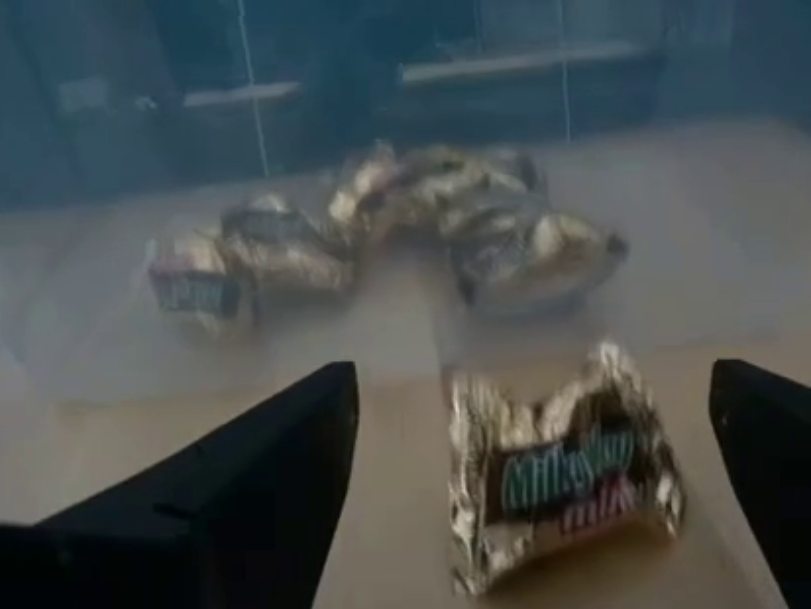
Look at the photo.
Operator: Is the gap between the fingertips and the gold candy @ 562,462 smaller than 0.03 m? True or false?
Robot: true
